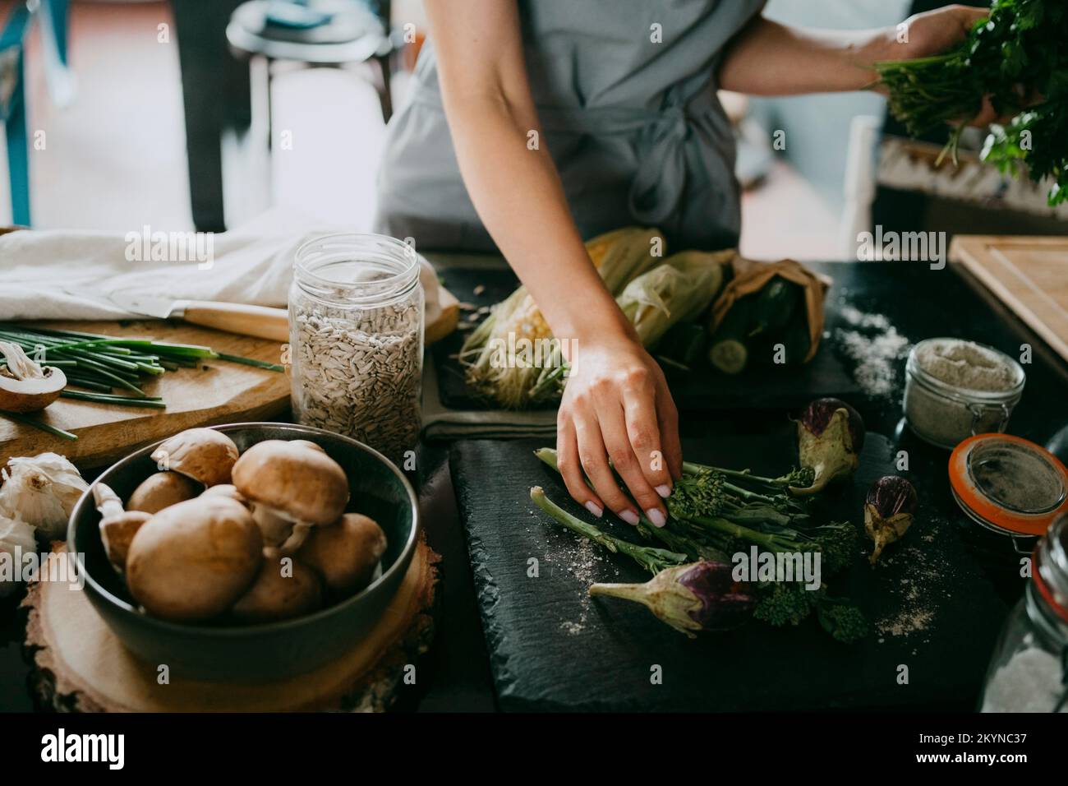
Q1. From the camera, how far is the dark ceramic bowl?
A1. 31.8 in.

Q2. From the camera, how far is the round wooden tree slice?
A2. 33.5 in.

Q3. From the camera, how far is the small purple eggplant at (690,597)?
A3. 35.6 in.

Q4. From the camera, how far is the glass jar at (358,339)?
A4. 40.0 in.

Q5. From the camera, how far is the corn husk at (534,327)?
A5. 47.6 in.

Q6. From the camera, how far is the corn cob with husk at (659,304)?
A6. 47.9 in.

